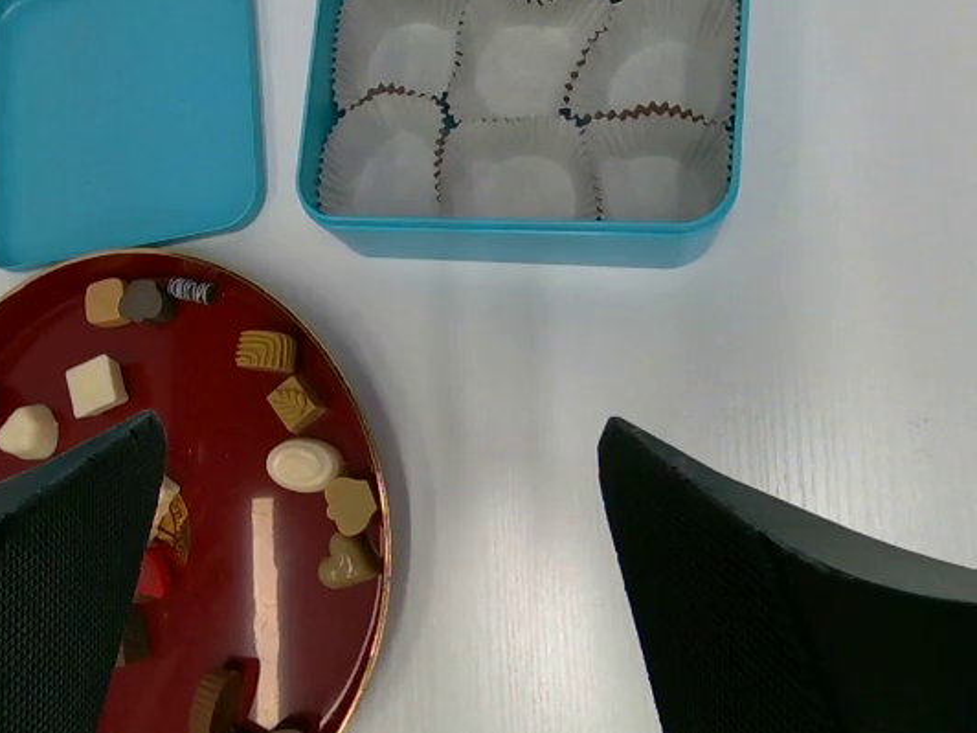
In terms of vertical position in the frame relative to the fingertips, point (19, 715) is further down.
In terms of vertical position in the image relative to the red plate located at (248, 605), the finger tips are further up.
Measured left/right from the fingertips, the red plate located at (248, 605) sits 7.0 centimetres left.
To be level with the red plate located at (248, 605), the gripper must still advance 5.0 centimetres.
